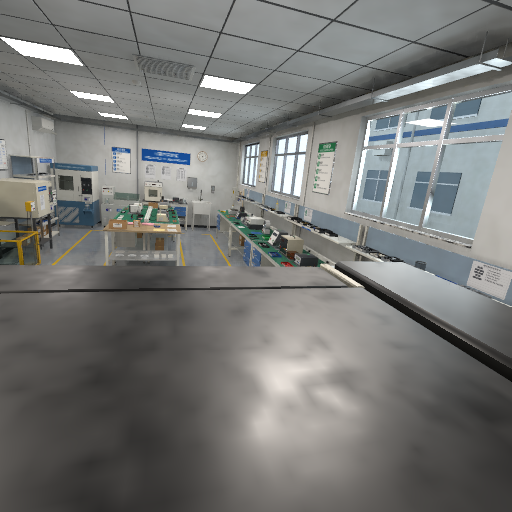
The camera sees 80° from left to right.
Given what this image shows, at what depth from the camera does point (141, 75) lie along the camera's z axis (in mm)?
3612

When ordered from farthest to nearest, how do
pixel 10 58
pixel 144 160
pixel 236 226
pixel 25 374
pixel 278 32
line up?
pixel 144 160 → pixel 236 226 → pixel 10 58 → pixel 278 32 → pixel 25 374

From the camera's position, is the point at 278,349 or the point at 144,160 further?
the point at 144,160

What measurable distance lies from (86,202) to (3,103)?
2850 millimetres

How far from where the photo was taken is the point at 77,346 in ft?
0.516

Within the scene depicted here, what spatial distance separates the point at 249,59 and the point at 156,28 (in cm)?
82.7

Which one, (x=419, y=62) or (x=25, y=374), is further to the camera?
(x=419, y=62)

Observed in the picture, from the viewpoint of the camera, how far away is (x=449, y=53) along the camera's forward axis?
88.05 inches

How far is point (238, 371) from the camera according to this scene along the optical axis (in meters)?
0.150

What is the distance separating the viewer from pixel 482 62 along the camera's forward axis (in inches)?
75.86

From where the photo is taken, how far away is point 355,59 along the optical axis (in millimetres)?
2518

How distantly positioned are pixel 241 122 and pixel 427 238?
193.85 inches

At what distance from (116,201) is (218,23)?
721.0 cm

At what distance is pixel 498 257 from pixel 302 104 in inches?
127.17

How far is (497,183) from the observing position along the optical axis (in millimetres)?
2057

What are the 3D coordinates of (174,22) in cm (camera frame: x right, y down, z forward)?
(-58.6, -167.8, 218.7)

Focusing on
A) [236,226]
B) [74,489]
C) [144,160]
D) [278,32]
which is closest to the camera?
[74,489]

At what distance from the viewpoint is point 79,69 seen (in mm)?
3623

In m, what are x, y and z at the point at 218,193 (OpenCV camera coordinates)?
(-1.198, -1.997, 9.721)

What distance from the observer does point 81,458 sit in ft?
0.326

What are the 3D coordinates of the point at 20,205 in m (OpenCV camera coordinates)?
(-4.032, -0.865, 5.208)

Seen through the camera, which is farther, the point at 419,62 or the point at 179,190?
the point at 179,190

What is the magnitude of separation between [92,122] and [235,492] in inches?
393.73
